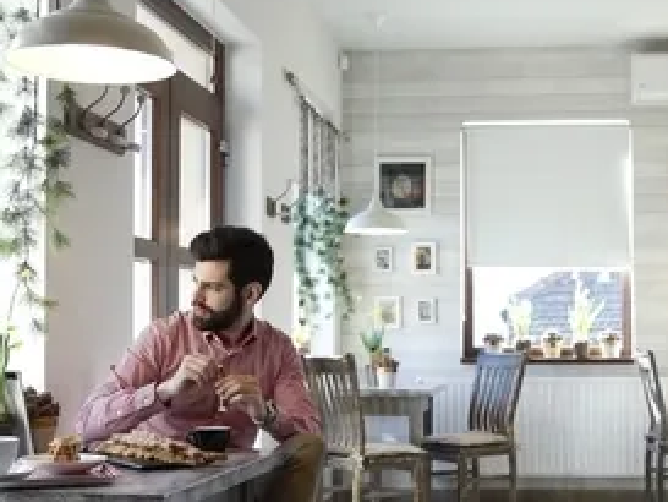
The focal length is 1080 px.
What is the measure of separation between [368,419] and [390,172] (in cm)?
174

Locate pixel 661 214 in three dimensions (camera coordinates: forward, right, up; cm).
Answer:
(725, 224, 26)

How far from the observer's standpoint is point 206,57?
5.36 metres

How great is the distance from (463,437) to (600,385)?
123 cm

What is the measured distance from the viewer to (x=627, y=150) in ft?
24.1

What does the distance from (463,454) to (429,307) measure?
152cm

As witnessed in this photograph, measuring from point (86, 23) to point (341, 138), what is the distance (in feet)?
17.3

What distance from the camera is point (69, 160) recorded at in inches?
133

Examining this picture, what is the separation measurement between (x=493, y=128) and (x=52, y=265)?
4729 mm

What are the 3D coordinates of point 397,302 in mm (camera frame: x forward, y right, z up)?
(7527, 444, -357)

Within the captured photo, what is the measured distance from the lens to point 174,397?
8.85ft

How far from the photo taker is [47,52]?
8.41 ft

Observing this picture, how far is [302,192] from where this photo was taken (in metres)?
6.41

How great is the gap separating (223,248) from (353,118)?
496cm

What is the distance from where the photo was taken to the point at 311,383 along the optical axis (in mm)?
5684

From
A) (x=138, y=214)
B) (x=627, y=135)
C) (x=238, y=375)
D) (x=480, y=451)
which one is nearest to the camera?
(x=238, y=375)

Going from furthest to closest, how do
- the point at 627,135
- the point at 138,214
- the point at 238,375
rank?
the point at 627,135 > the point at 138,214 > the point at 238,375

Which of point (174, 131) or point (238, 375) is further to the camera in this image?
point (174, 131)

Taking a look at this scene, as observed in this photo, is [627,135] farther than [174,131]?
Yes

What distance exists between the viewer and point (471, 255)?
24.7ft

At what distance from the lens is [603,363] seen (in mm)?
7274

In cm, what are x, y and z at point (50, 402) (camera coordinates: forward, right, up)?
(307, -77, -42)

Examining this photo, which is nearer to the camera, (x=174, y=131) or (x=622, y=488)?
(x=174, y=131)
